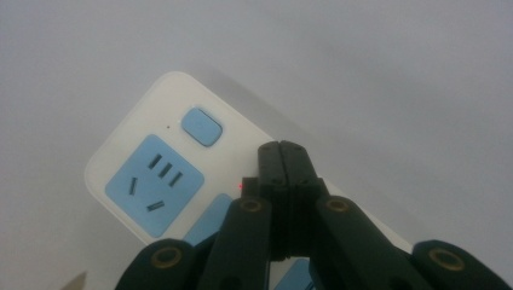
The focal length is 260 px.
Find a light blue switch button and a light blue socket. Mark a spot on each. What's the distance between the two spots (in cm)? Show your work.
Light blue switch button: pixel (202, 126), depth ≈ 11.6 cm
Light blue socket: pixel (154, 183), depth ≈ 11.5 cm
Difference in the image plane ≈ 3.3 cm
Depth difference = 11.6 − 11.5 = 0.1 cm
Total distance = √(difference in the image plane² + depth difference²) = √(3.3² + 0.1²) = 3.3 cm
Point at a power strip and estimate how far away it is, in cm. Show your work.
Location: (150, 121)
Edges: (128, 227), (224, 101)
Apparent size = √((224 − 128)² + (227 − 101)²) = 158 px
Physical size ≈ 6.9 cm
Depth = focal length × physical size ÷ apparent size = 260 × 6.9 ÷ 158 = 11.4 cm
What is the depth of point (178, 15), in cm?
16.5
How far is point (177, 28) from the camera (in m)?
0.163
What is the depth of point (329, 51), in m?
0.159
